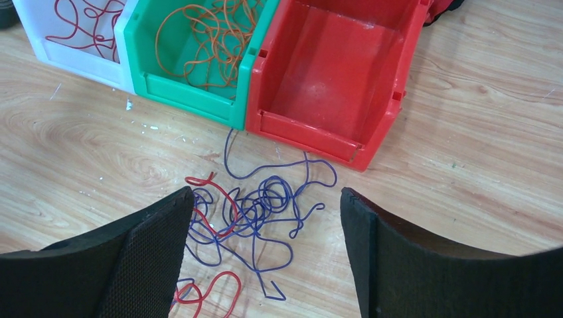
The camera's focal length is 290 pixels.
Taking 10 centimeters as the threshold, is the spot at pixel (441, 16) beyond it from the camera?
Yes.
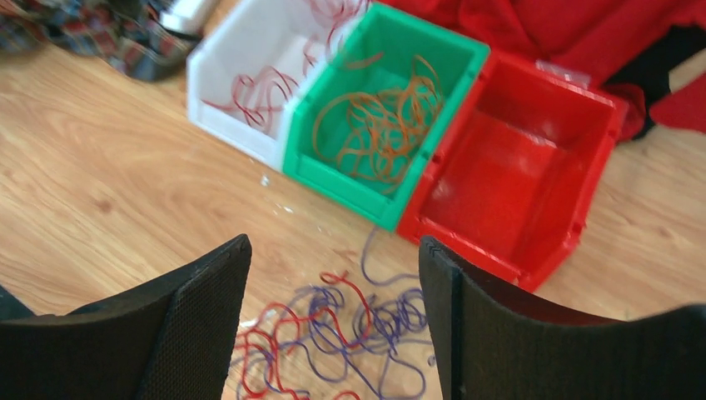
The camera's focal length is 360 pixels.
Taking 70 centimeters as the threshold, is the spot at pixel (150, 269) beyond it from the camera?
No.
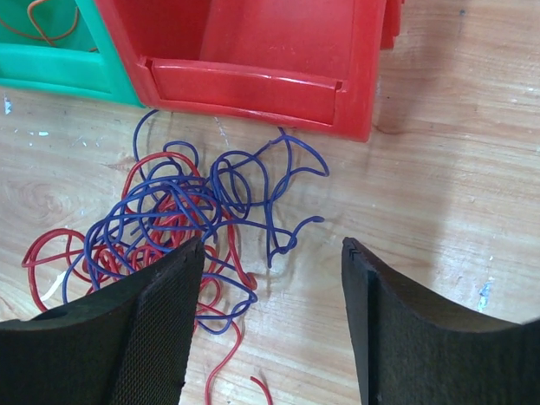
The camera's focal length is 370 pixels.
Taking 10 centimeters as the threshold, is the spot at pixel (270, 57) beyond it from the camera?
Yes.
